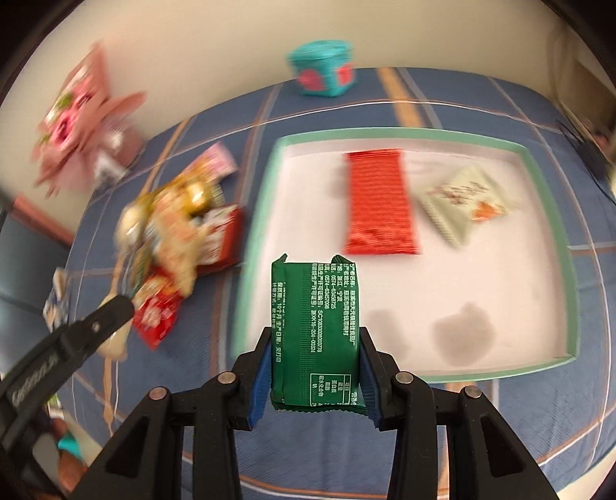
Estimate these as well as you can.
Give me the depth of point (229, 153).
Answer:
0.297 meters.
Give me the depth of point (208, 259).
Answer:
0.211 meters.
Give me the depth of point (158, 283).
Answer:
0.204 meters.
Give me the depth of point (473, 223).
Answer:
0.185 meters.
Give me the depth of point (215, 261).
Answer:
0.209 meters.
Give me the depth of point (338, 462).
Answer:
0.145 meters.
